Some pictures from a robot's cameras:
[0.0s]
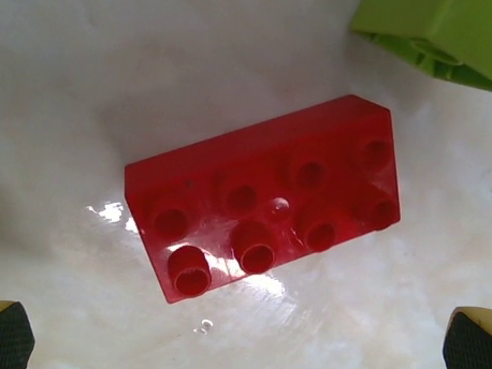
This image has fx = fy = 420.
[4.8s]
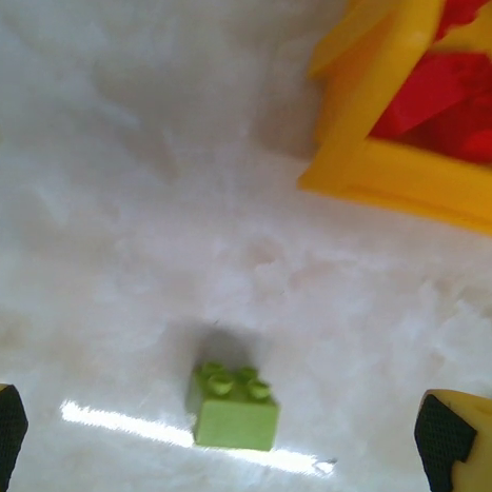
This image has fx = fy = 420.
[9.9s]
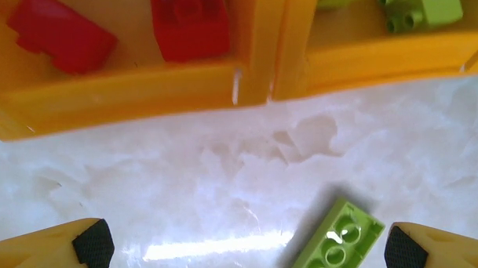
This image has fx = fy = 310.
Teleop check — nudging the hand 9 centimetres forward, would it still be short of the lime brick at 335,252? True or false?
False
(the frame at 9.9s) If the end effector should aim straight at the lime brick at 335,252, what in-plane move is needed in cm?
Roughly 5.4 centimetres right and 8.2 centimetres down.
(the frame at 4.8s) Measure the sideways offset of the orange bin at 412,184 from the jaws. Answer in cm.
Around 7.2 centimetres right.
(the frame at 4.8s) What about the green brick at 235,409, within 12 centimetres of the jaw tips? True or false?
True
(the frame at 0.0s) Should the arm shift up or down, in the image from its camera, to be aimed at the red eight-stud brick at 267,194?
It has to go up to point at the red eight-stud brick at 267,194.
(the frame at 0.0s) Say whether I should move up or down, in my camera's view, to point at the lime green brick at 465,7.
Up, in the camera frame.
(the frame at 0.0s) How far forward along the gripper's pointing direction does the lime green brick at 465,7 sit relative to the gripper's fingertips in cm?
1.5 centimetres forward.
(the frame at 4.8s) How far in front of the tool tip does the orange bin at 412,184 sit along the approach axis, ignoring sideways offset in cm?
Estimated 8.2 centimetres.
